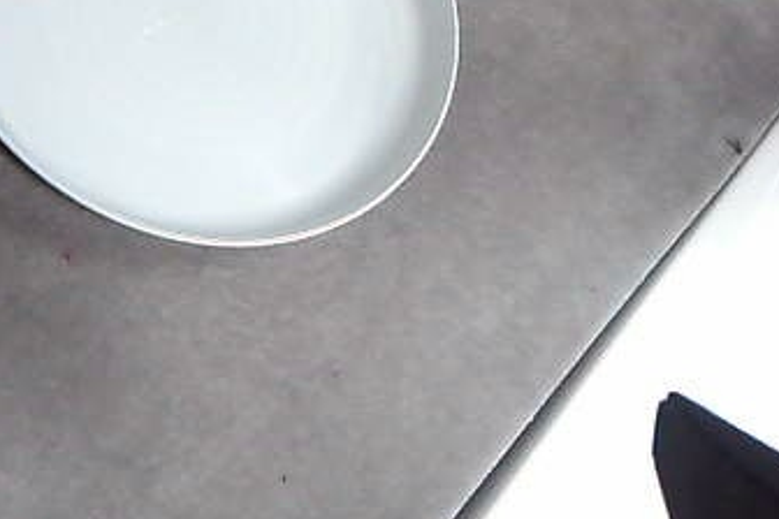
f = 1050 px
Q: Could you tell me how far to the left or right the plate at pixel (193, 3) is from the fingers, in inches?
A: Left by 1.4 in
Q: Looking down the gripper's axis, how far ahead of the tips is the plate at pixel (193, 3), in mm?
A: Roughly 264 mm
